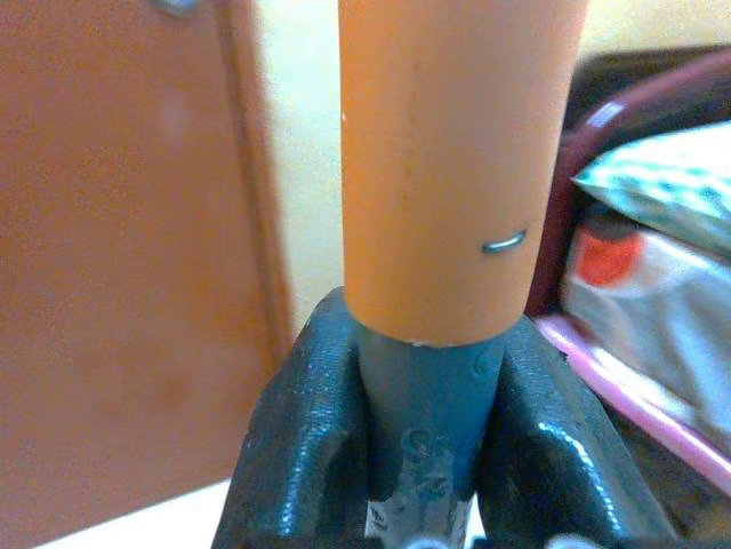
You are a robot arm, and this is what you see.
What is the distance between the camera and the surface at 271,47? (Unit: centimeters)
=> 62.9 cm
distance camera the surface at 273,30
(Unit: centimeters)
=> 62.0 cm
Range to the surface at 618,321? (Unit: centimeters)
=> 75.3 cm
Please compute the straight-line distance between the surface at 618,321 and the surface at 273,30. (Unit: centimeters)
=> 68.3 cm
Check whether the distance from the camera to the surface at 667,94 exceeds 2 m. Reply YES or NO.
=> NO
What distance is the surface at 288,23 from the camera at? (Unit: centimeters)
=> 62.3 cm
